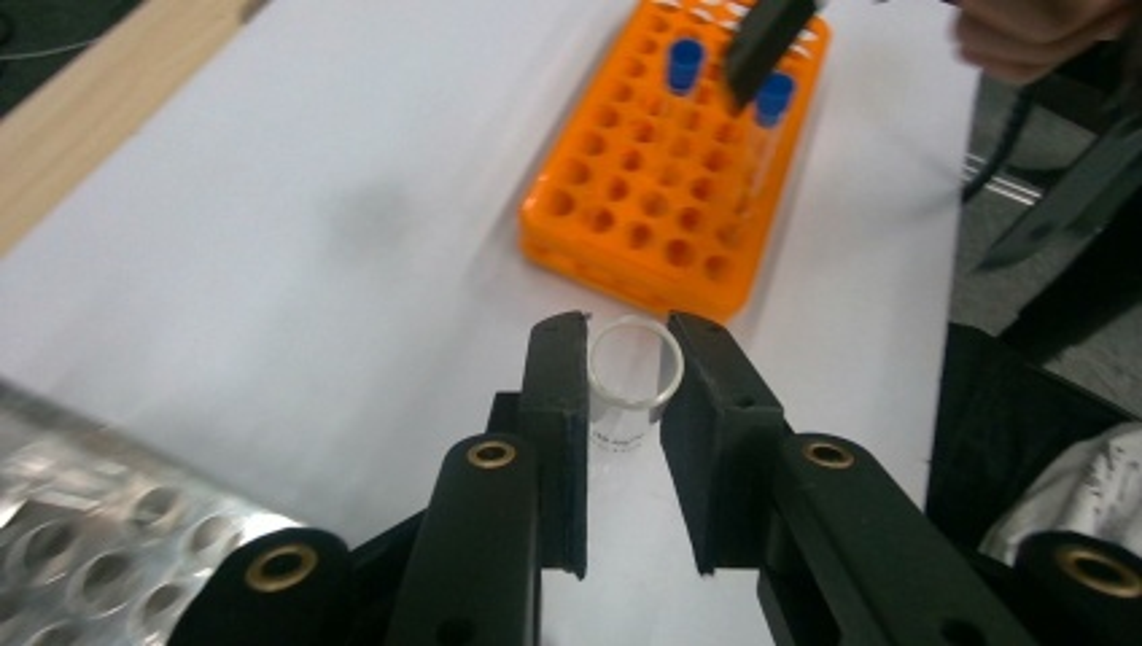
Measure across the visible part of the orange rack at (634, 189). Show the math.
Actual size ~ 12.5 cm
Opposite edges: (572, 114), (785, 180)
Size in the image = sqrt((785 - 572)**2 + (180 - 114)**2) = 223 px
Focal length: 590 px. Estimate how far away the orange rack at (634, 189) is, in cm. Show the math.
Depth = focal length * actual size / size in the image = 590 * 12.5 / 223 = 33.1 cm
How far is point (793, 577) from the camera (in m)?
0.07
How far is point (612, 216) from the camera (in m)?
0.30
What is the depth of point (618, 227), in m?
0.30
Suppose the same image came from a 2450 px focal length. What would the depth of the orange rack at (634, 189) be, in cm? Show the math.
Depth = focal length * actual size / size in the image = 2450 * 12.5 / 223 = 137.3 cm
